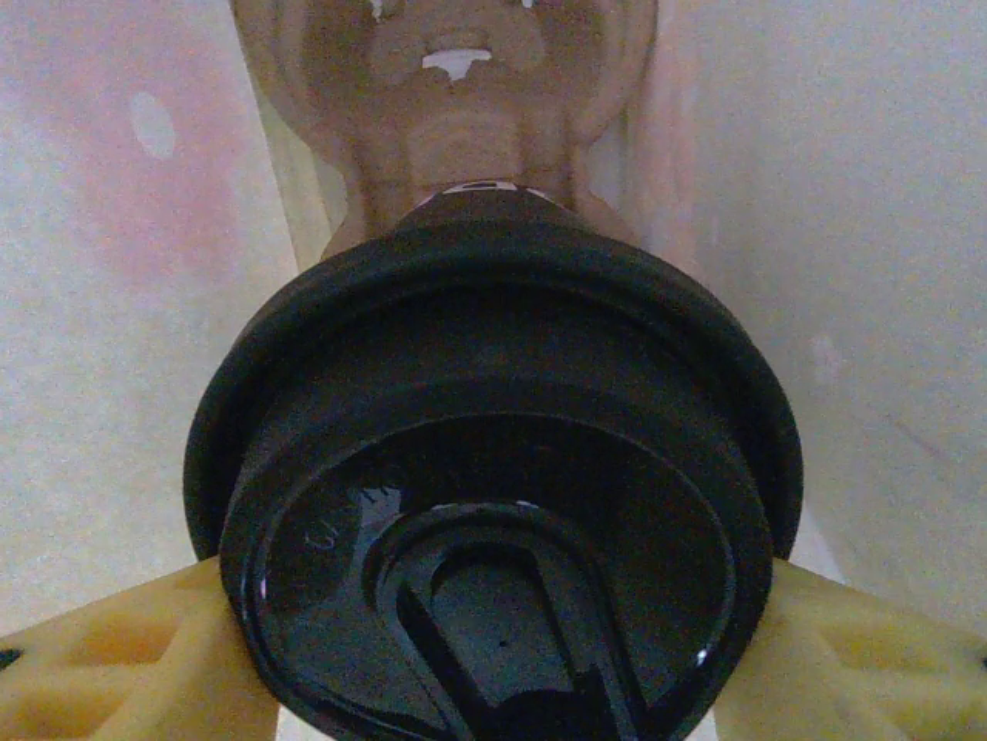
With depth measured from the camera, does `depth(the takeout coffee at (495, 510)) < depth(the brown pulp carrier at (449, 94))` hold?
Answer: yes
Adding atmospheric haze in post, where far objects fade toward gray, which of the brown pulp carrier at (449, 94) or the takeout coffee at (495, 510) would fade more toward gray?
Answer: the brown pulp carrier
